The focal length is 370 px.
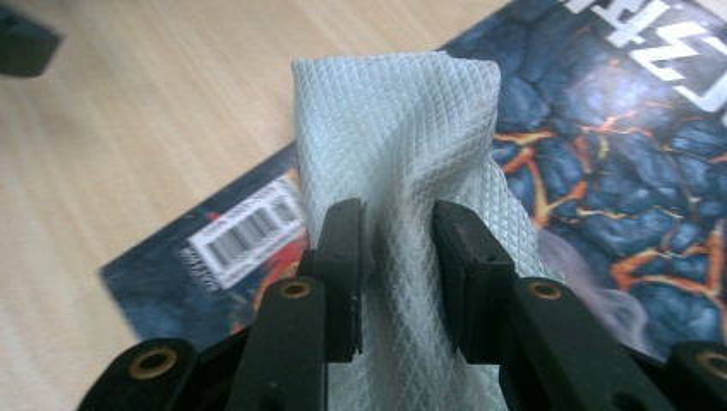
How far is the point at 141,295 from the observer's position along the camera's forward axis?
0.351 feet

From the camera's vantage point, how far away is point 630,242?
4.91 inches

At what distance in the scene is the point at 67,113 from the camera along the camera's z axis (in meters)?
0.137

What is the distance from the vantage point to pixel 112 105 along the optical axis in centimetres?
14.0

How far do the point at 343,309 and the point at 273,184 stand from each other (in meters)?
0.066

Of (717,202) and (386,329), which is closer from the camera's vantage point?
(386,329)

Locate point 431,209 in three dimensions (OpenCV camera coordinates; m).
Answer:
(0.016, 0.001, 0.089)

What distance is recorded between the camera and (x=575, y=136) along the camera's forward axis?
5.48 inches

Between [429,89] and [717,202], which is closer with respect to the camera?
[429,89]

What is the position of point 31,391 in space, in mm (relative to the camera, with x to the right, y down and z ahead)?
(-92, 52, 103)

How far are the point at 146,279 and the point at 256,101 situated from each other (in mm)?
76

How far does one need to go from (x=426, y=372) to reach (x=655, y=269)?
3.80 inches

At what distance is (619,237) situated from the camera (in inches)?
4.93

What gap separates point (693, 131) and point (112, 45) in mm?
233

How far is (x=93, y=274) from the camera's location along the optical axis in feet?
0.382

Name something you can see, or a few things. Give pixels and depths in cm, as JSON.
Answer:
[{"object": "folded white cloth", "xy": [403, 154], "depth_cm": 9.0}]

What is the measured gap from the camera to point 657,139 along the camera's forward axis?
0.141 metres

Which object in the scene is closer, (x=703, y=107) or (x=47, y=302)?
(x=47, y=302)
